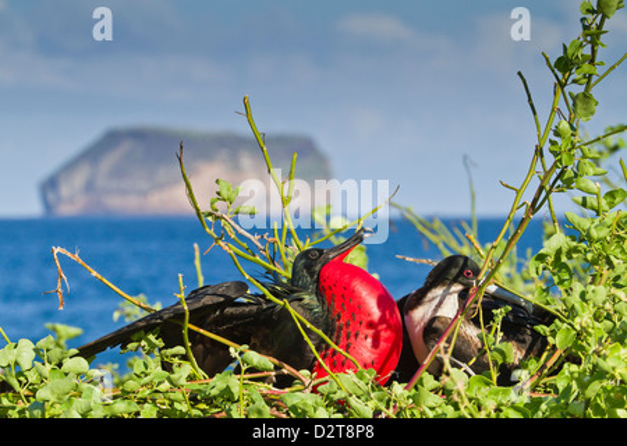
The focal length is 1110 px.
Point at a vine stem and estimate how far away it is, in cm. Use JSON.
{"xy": [186, 331], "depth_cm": 179.0}
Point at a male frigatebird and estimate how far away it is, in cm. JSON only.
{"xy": [275, 324], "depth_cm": 207.5}
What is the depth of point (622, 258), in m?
1.82
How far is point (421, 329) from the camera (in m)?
2.08
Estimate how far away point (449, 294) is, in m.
2.14
